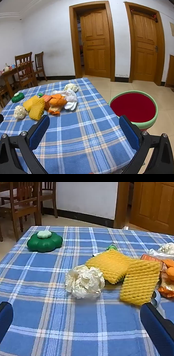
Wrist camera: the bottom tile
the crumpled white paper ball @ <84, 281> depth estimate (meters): 0.231
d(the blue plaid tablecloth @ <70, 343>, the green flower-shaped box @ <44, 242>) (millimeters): 258
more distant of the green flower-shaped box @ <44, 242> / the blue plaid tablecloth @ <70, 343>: green flower-shaped box
